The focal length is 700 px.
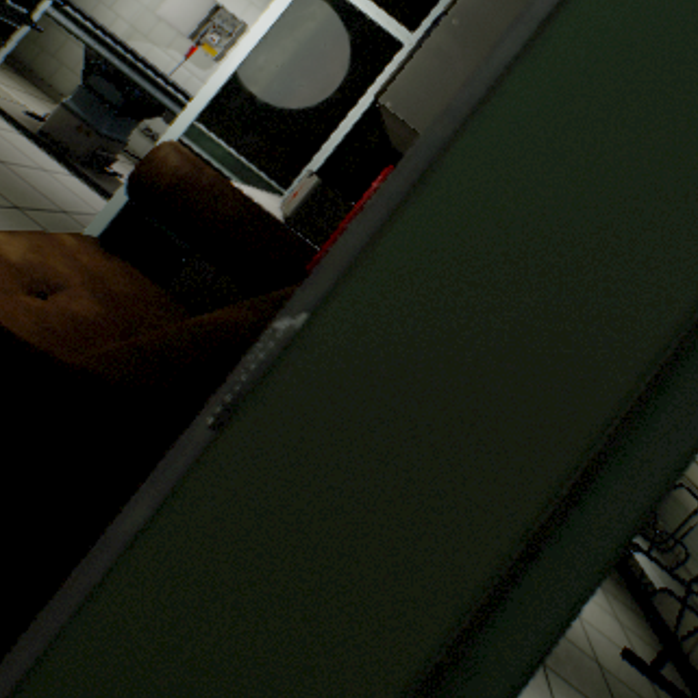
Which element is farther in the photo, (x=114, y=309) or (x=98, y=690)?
(x=114, y=309)

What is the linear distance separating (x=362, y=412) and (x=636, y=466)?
0.23m

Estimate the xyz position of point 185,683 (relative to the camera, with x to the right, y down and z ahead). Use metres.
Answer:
(-0.10, 0.20, 0.51)

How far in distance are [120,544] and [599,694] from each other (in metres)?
3.74

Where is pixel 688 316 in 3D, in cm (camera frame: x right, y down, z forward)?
(22, -2, 44)

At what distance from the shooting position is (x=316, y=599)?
1.61ft

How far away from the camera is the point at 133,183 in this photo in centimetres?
230

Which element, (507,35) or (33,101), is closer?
(507,35)

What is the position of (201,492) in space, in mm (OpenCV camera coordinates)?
(-90, 85, 488)

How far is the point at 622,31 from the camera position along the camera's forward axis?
1.35 feet

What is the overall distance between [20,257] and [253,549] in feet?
5.31

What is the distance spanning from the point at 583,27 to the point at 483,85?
0.09 meters

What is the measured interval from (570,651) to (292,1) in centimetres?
376

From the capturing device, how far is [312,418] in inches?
18.7

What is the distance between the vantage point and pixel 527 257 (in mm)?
443

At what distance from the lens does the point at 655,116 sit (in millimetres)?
419

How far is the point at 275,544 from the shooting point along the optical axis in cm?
49

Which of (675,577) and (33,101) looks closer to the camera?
(675,577)

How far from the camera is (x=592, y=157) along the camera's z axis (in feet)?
1.40

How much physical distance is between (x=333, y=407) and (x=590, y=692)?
372 cm

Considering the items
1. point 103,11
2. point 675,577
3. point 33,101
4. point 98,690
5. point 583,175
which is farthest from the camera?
point 103,11

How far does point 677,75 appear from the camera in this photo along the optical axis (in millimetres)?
413

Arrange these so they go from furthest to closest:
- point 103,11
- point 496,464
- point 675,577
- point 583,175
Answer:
point 103,11
point 675,577
point 496,464
point 583,175
